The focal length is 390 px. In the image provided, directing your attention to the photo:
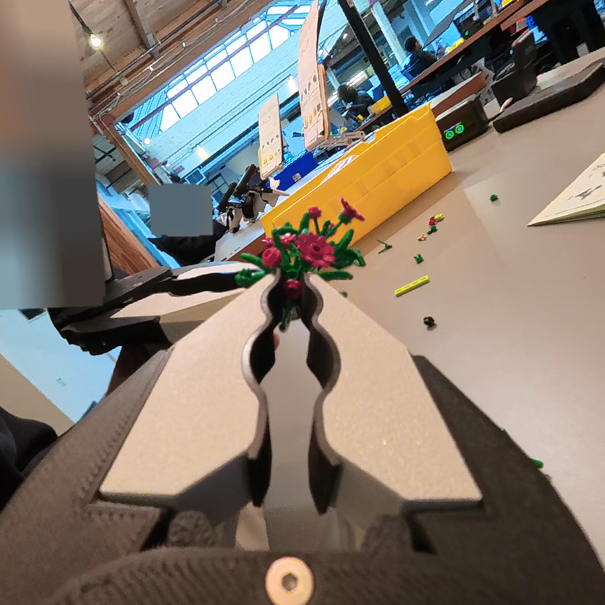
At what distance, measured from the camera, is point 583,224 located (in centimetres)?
27.8

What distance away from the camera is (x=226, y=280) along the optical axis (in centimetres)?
21.3

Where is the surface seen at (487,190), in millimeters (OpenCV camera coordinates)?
(205, -123, 446)

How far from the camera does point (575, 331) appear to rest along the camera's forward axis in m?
0.203

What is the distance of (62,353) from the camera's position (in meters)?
4.265

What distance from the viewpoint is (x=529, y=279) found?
0.860 feet

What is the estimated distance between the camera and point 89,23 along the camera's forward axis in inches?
176.48

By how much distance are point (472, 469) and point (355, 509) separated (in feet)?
0.072

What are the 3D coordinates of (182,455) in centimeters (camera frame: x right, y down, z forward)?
(-2.2, 2.8, 6.9)

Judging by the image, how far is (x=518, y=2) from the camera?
2009 millimetres

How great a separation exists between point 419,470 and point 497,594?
0.82 inches

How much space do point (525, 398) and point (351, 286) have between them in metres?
0.280

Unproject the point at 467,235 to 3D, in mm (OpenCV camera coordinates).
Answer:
(156, -63, 379)

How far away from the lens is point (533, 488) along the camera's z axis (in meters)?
0.065

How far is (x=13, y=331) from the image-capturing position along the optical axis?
12.719 feet
